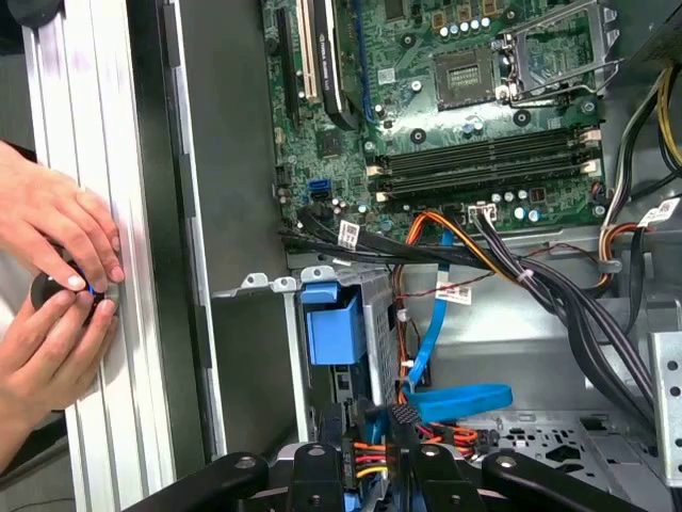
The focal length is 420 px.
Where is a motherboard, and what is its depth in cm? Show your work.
Location: (451, 107)
Endpoints: (273, 122), (599, 104)
Size in the image = √((599 − 273)² + (122 − 104)²) = 326 px
Actual size ≈ 24.6 cm
Depth = focal length × actual size / size in the image = 420 × 24.6 / 326 = 31.7 cm
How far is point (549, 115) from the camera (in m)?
0.300
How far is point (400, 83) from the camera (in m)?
0.329
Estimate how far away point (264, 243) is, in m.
0.314
